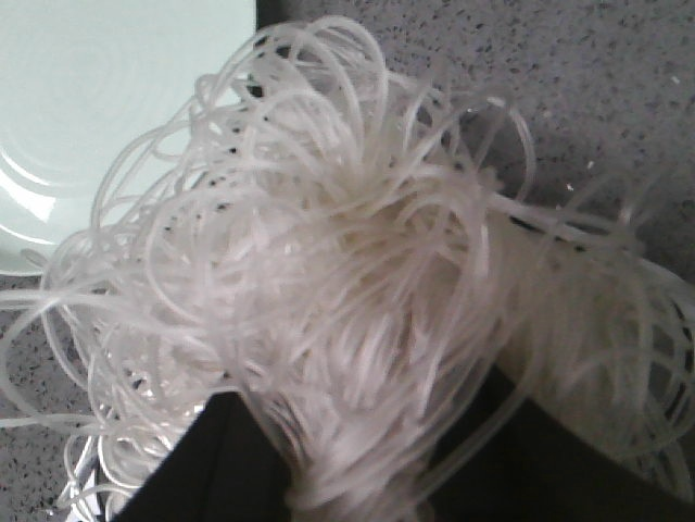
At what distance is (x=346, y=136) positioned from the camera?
122 millimetres

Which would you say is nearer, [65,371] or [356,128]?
[356,128]

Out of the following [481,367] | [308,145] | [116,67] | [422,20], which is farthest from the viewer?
[116,67]

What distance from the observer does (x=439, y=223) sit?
110 millimetres

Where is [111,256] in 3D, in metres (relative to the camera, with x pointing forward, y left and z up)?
(0.177, 0.077, -0.003)

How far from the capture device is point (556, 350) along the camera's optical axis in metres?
0.120

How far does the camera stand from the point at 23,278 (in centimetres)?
22.7

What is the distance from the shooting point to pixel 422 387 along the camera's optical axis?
9.1 cm

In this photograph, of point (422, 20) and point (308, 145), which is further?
point (422, 20)

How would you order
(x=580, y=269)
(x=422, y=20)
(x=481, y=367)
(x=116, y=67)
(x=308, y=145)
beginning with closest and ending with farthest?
(x=481, y=367) < (x=308, y=145) < (x=580, y=269) < (x=422, y=20) < (x=116, y=67)

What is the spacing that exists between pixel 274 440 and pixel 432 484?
0.085 feet

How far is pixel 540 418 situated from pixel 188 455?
0.054 meters

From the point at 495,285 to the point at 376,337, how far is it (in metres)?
0.029

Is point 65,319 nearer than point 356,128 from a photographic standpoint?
No

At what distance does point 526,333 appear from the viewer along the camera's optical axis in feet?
0.376

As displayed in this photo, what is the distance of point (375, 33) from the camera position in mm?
202

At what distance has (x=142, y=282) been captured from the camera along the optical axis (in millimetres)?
127

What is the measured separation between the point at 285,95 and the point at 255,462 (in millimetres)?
82

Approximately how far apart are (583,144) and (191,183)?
0.128 m

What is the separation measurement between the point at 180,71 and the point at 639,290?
0.181 metres

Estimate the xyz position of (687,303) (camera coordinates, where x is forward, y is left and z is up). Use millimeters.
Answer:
(158, -101, -16)

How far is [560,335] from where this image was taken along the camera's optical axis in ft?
0.403

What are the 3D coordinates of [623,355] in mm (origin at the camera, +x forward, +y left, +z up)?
(137, -71, -27)
